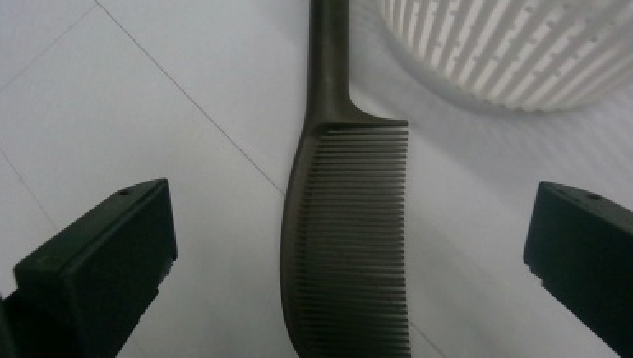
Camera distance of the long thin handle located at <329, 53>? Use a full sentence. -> The long thin handle located at <329, 53> sits 16.3 cm from the camera.
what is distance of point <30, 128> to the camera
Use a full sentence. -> The camera sees point <30, 128> at a depth of 19.0 cm.
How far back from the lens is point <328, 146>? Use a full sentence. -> The depth at point <328, 146> is 15.6 cm.
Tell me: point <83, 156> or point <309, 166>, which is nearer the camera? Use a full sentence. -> Looking at point <83, 156> and point <309, 166>, what sits nearer the lens is point <309, 166>.
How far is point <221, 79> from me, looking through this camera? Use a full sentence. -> The distance from the camera to point <221, 79> is 18.1 cm.
